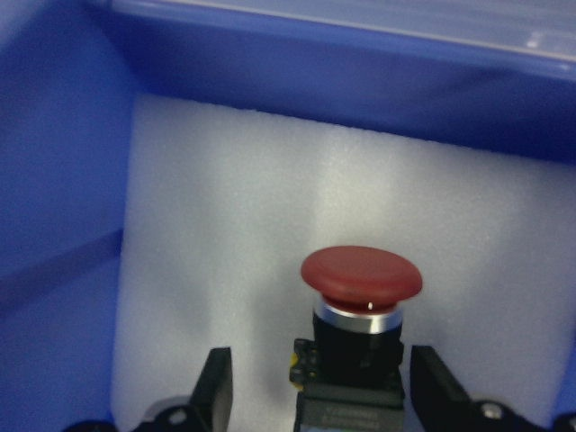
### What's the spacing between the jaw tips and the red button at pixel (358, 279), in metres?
approximately 0.049 m

